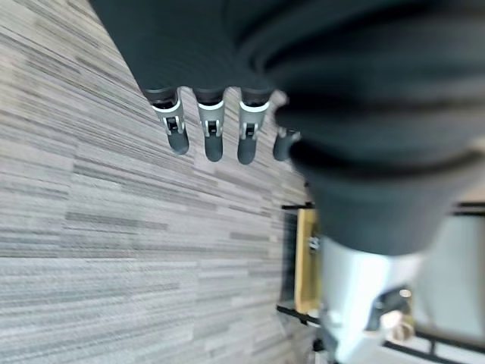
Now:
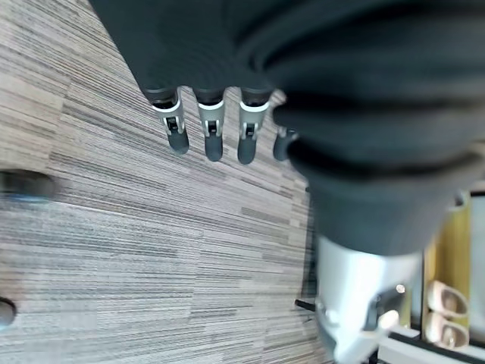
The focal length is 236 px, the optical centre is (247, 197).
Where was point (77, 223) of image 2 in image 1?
[94, 274]
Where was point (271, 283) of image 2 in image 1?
[256, 296]
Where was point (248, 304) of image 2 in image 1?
[239, 318]
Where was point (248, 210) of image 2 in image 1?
[235, 234]
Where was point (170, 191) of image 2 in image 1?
[171, 229]
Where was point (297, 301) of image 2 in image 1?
[278, 307]
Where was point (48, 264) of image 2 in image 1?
[72, 317]
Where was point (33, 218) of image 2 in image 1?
[56, 277]
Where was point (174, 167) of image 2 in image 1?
[173, 207]
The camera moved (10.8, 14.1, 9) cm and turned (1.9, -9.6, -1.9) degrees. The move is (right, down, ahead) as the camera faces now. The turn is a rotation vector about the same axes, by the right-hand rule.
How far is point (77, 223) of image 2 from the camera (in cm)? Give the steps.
Match in image 1: (94, 274)
Lens distortion: small
Without the rotation = (94, 274) rotated by (-1.9, 9.6, 1.9) degrees = (142, 271)
Disparity in x = 142 - 77 = 65 px
Pixels from centre = 142 - 247 = -105 px
Depth = (focal length * move right - pixels from centre * move ahead) / disparity = (236 * 10.8 - (-105) * 9) / 65 = (2548.8 - (-945)) / 65 = 3493.8 / 65 = 53.8 cm
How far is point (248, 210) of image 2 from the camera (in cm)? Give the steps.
Match in image 1: (235, 234)
Lens distortion: small
Without the rotation = (235, 234) rotated by (-1.9, 9.6, 1.9) degrees = (273, 243)
Disparity in y = 243 - 210 = 33 px
Pixels from centre = 243 - 197 = 46 px
Depth = (focal length * move down - pixels from centre * move ahead) / disparity = (236 * 14.1 - 46 * 9) / 33 = (3327.6 - 414) / 33 = 2913.6 / 33 = 88.3 cm
